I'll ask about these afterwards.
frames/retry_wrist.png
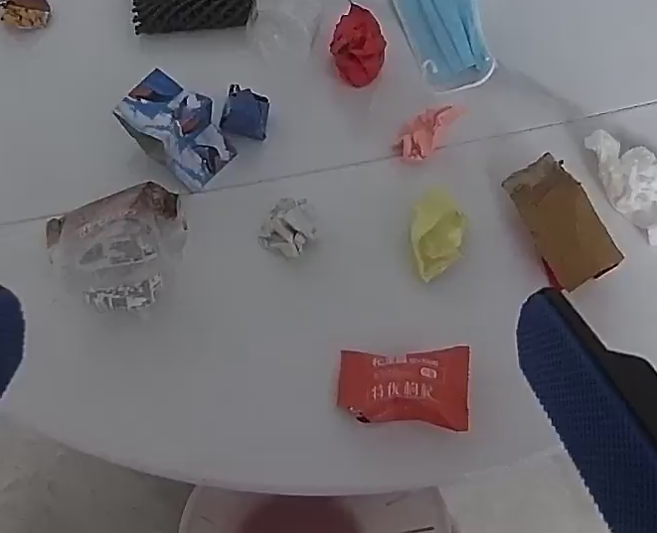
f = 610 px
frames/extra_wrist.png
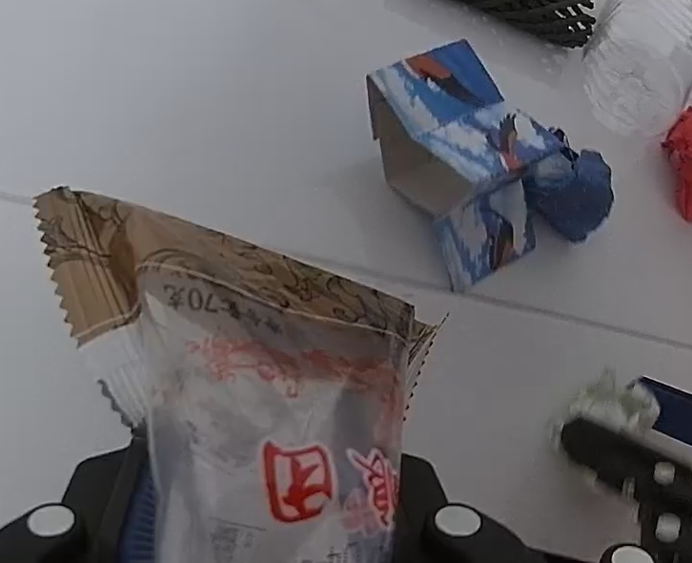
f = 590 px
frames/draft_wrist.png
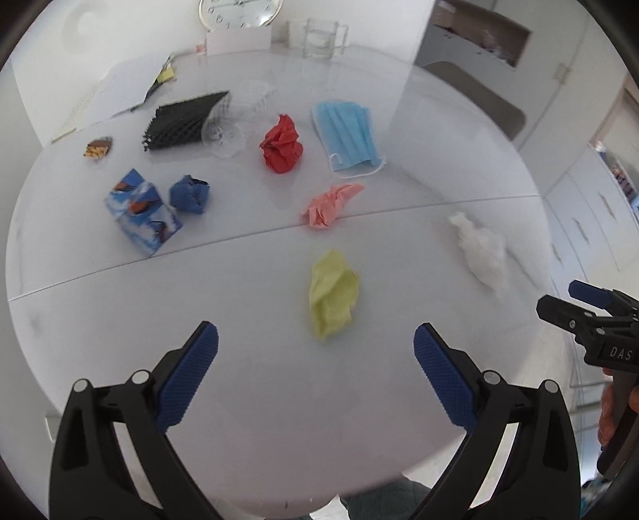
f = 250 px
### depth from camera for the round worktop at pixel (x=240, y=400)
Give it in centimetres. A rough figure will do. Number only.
16

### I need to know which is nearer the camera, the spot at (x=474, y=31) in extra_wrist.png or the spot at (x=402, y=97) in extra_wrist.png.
spot at (x=402, y=97) in extra_wrist.png

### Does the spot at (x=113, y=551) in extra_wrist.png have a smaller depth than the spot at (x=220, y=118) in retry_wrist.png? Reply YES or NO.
YES

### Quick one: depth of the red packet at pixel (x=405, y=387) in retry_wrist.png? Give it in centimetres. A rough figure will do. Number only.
36

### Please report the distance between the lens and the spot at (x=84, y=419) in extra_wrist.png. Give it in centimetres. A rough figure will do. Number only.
16

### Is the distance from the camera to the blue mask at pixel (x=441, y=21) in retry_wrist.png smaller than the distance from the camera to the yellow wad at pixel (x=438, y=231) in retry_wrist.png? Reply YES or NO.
NO

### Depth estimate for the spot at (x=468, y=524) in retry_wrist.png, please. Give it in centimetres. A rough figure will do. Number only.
106

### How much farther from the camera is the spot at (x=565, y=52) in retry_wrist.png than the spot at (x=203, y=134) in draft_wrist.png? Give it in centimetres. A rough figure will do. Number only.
31

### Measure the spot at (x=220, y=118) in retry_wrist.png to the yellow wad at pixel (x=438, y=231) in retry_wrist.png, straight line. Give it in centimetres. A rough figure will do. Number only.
19

